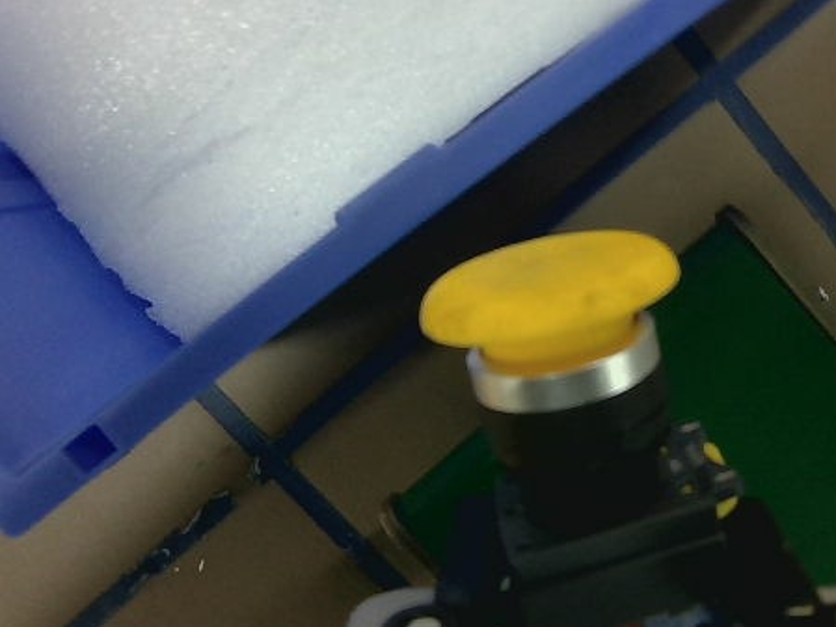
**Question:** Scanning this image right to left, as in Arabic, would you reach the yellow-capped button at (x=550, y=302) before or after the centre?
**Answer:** Before.

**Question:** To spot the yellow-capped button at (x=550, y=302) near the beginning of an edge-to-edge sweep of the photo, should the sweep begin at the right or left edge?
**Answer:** Right.

